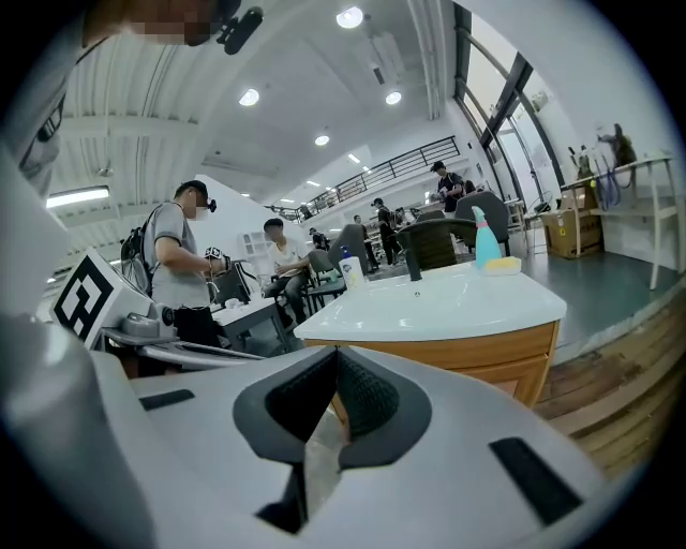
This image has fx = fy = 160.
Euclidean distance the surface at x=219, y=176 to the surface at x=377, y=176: 6.09 meters
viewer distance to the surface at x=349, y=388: 0.08 meters
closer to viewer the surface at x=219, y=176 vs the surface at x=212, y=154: the surface at x=212, y=154
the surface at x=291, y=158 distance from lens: 5.47 meters
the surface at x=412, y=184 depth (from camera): 5.13 meters
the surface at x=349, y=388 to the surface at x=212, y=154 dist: 7.33 meters
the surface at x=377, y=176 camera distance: 5.70 meters
